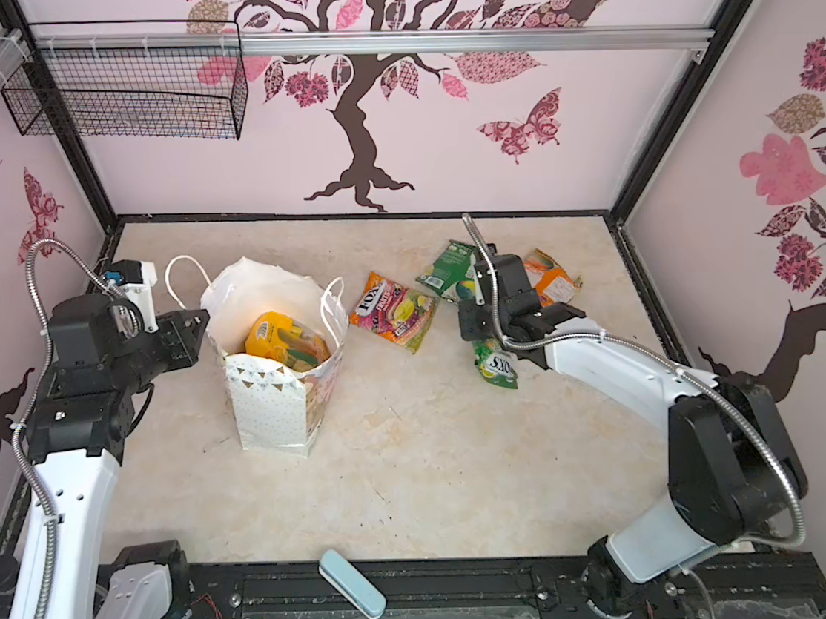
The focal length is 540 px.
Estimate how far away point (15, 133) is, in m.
0.873
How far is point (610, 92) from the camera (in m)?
1.080
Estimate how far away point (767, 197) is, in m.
0.856
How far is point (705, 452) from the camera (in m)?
0.453
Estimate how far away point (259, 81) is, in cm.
102.4
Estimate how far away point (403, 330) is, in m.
1.014
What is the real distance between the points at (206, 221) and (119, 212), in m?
0.210
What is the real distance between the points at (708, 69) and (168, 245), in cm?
110.9
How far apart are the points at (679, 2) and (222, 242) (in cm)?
97.7
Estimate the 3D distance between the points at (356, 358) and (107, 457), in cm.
56.9
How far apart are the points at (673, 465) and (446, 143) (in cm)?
80.7
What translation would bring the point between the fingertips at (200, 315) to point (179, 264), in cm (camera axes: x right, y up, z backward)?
-1.4, 7.1, 5.2
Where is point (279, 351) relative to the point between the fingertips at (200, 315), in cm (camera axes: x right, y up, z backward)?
9.6, -6.9, -12.0
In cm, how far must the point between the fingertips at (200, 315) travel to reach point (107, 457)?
27.5
